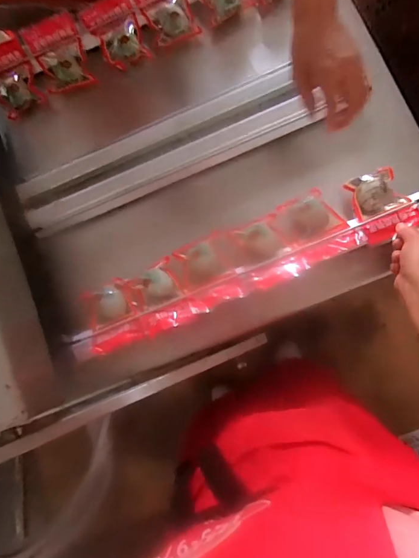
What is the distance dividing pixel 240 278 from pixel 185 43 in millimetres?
443

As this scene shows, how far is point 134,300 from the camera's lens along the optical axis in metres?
0.58

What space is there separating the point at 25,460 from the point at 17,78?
136.1cm

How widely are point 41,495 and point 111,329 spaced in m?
1.27

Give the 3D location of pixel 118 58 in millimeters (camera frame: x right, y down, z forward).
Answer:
(-160, -389, 631)

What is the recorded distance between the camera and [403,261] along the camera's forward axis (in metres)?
0.48

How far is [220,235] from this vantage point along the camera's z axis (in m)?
0.60

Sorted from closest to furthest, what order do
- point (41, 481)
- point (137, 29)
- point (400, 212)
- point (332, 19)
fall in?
point (332, 19), point (400, 212), point (137, 29), point (41, 481)

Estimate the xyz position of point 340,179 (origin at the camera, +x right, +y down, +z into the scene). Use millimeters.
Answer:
(238, -181, 653)

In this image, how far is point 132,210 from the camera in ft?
2.35

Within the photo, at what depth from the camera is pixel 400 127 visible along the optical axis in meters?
0.58

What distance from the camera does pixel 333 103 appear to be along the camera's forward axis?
1.506 ft

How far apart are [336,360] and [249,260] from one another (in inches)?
31.21

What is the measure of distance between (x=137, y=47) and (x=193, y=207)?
298mm

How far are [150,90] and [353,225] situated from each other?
0.47 metres

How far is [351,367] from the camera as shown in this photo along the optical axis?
3.924 feet

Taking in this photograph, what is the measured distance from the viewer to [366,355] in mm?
1173

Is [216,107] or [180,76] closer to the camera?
[216,107]

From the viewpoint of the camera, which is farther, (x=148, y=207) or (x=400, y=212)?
(x=148, y=207)

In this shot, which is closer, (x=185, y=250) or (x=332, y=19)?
(x=332, y=19)

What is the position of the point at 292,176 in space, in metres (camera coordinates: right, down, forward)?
(0.160, -0.198, 0.693)

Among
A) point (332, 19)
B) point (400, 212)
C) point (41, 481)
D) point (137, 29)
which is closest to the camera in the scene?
point (332, 19)

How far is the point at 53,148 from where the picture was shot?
714 millimetres
